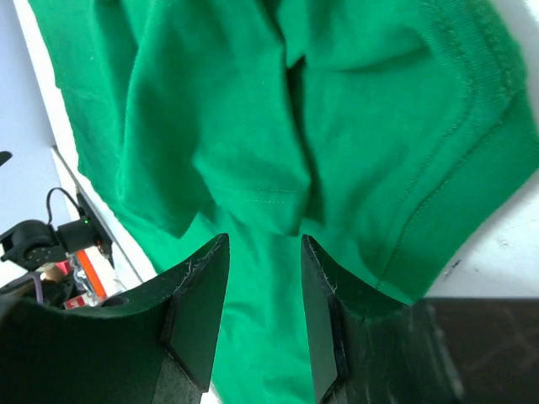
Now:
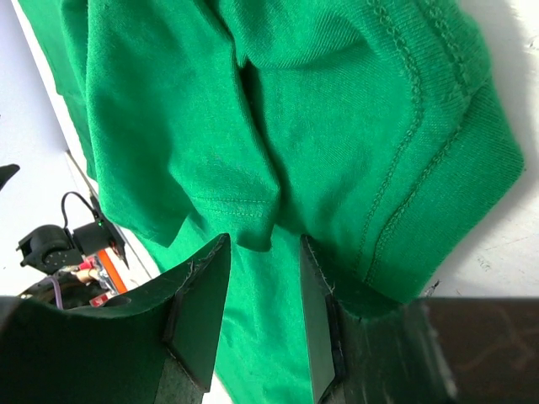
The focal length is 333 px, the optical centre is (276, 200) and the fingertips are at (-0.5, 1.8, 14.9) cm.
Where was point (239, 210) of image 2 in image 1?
[271, 198]
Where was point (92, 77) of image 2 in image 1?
[140, 67]
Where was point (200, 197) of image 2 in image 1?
[229, 187]
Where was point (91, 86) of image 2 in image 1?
[138, 76]
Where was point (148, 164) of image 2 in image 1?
[172, 156]
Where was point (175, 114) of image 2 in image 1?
[210, 109]
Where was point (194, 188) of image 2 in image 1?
[222, 179]
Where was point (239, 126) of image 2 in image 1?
[277, 121]
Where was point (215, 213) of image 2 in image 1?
[244, 201]
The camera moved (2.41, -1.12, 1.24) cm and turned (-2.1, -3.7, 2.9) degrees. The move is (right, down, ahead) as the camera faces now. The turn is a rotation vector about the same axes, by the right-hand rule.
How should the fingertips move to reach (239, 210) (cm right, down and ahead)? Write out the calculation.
In image 1: (271, 198)
Lens distortion: small
Without the rotation = (271, 198) rotated by (2.1, 3.7, -2.9) degrees = (292, 185)
Disparity in x = 292 - 239 = 53 px
Pixels from centre = 292 - 276 = 16 px
Depth = (focal length * move right - pixels from centre * move ahead) / disparity = (333 * 2.41 - 16 * 1.24) / 53 = (802.53 - 19.84) / 53 = 782.69 / 53 = 14.8 cm
Right of the camera = (x - centre x) * depth / focal length = (239 - 276) * 14.8 / 333 = -1.6 cm
Down from the camera = (y - centre y) * depth / focal length = (210 - 200) * 14.8 / 333 = 0.4 cm
Offset = (right, down, depth) - fingertips = (-1.6, 0.4, 14.8) - (-0.5, 1.8, 14.9) = (-1.1, -1.4, -0.1) cm
Between the fingers? maybe
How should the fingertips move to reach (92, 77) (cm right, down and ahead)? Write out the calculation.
In image 1: (140, 67)
Lens distortion: small
Without the rotation = (140, 67) rotated by (2.1, 3.7, -2.9) degrees = (156, 63)
Disparity in x = 156 - 92 = 64 px
Pixels from centre = 156 - 276 = -120 px
Depth = (focal length * move right - pixels from centre * move ahead) / disparity = (333 * 2.41 - (-120) * 1.24) / 64 = (802.53 - (-148.8)) / 64 = 951.33 / 64 = 14.9 cm
Right of the camera ≈ -8.4 cm
Down from the camera ≈ -5.6 cm
Offset = (right, down, depth) - fingertips = (-8.4, -5.6, 14.9) - (-0.5, 1.8, 14.9) = (-7.9, -7.4, 0.0) cm
Between the fingers? no
